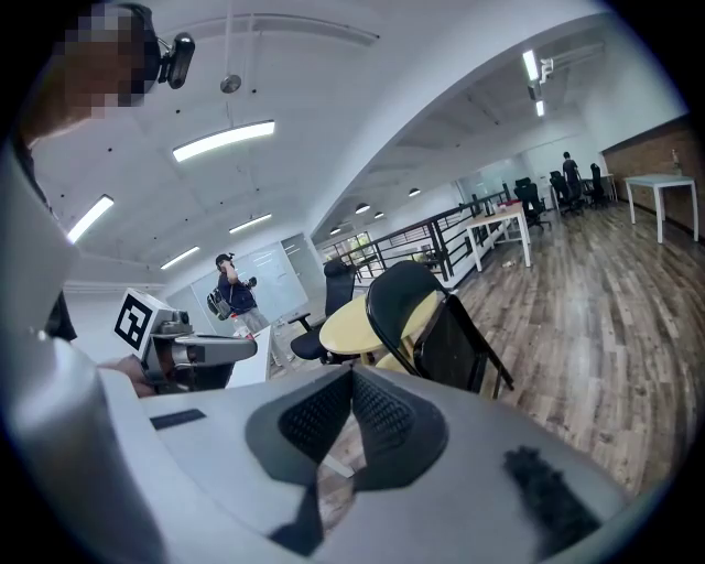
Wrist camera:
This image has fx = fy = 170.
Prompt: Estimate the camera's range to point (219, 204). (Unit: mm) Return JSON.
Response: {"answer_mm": 3364}

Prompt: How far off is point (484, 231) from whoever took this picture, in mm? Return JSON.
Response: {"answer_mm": 3023}

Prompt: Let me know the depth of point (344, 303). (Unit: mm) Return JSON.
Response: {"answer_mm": 1485}

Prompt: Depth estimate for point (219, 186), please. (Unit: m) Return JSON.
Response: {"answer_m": 2.79}

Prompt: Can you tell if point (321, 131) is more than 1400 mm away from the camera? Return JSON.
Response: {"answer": true}

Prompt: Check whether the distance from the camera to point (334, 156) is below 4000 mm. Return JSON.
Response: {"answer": true}

